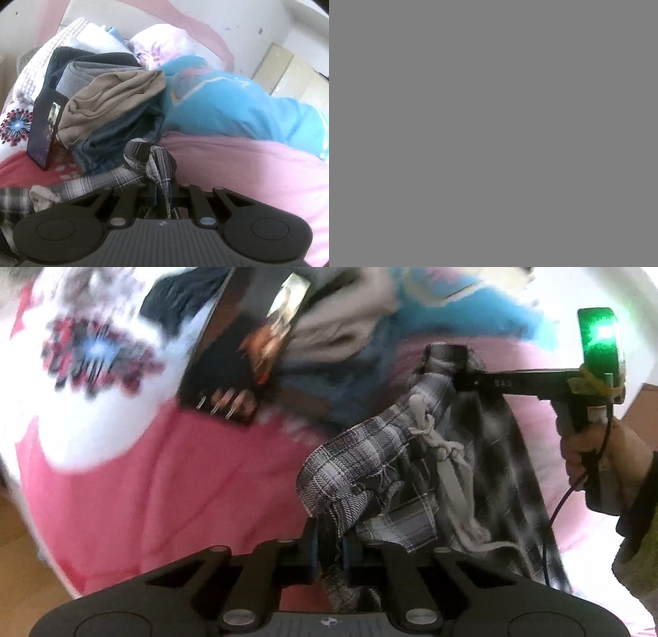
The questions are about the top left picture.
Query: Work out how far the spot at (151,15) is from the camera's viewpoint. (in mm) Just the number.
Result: 658
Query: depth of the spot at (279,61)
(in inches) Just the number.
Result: 54
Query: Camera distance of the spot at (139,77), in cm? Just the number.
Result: 23
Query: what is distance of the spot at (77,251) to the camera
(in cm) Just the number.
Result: 4
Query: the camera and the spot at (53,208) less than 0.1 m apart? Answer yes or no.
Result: Yes.
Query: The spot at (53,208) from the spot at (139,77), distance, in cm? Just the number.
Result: 22
